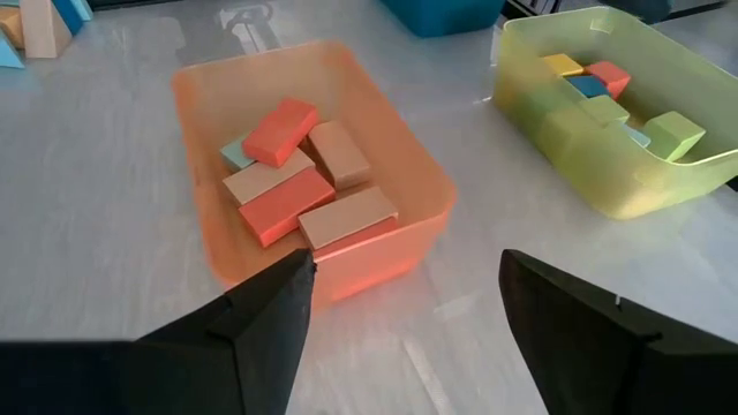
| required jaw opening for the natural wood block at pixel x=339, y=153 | 1.2 in |
